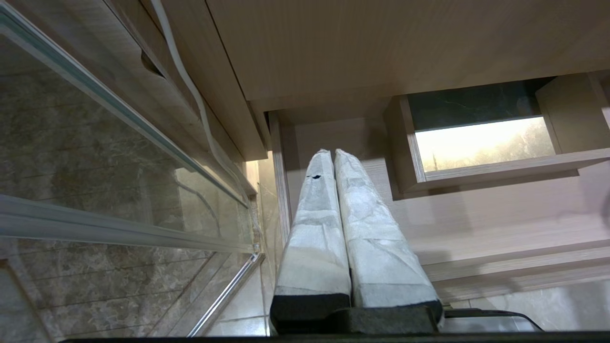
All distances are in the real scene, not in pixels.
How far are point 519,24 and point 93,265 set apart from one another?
108.4 centimetres

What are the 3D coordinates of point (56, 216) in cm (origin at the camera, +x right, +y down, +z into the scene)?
(-16.3, 2.3, 20.6)

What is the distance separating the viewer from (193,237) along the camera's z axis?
44.7cm

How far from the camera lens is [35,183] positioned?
0.20 meters

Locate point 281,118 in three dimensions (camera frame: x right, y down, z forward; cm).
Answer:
(-4.5, -13.9, 68.8)

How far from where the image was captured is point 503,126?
774mm

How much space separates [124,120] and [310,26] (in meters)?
0.23

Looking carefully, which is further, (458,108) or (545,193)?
(458,108)

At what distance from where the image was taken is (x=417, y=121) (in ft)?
2.57

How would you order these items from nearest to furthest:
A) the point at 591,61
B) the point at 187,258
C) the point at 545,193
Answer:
the point at 591,61 → the point at 545,193 → the point at 187,258

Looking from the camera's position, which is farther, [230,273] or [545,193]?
[230,273]

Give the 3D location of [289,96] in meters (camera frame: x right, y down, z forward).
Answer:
(-0.021, -0.147, 0.534)

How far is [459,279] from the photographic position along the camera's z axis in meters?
0.53

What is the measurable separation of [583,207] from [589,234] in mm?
60

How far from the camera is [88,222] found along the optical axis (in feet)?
0.78

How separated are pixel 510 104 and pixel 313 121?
523 millimetres

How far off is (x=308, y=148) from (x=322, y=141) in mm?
39

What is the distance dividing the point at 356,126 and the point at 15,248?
1008 millimetres

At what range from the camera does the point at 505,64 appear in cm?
49.6

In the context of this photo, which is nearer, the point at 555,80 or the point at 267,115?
the point at 267,115

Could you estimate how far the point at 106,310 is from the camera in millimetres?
842

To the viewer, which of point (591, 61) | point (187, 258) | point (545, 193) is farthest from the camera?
point (187, 258)

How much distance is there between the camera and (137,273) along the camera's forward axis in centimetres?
86.6
